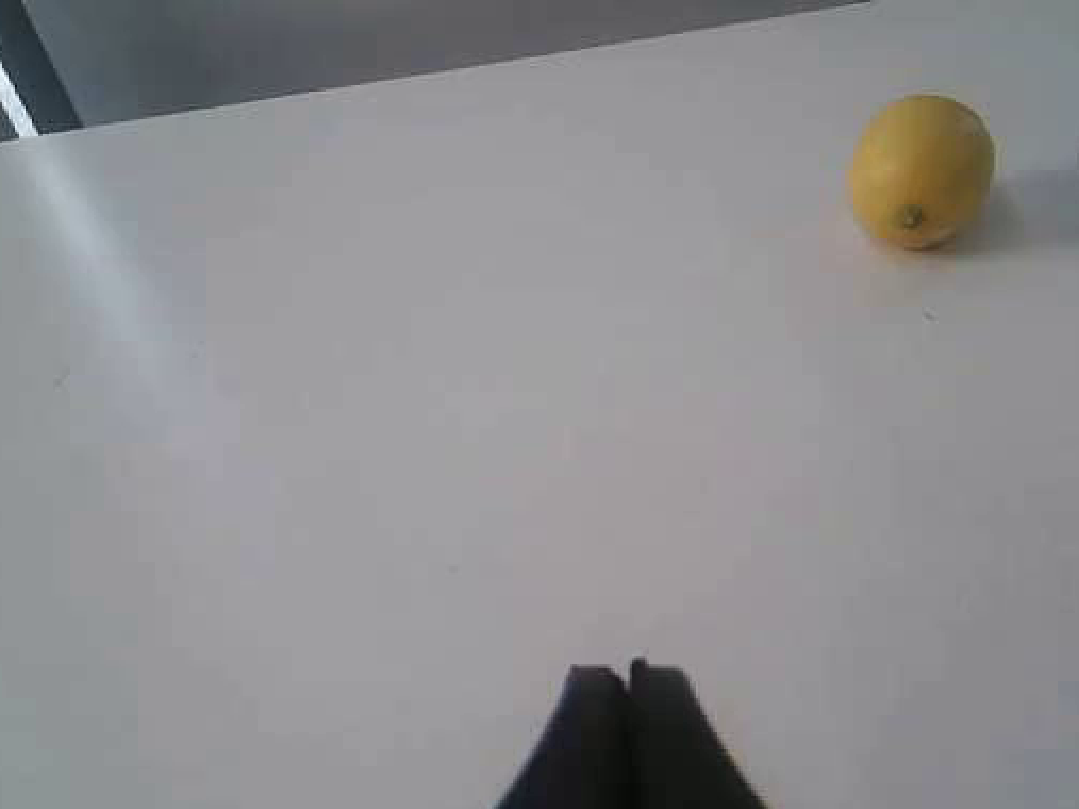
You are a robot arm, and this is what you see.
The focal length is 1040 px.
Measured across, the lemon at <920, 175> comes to 5.3 centimeters.
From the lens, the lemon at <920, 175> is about 40.2 centimeters away.
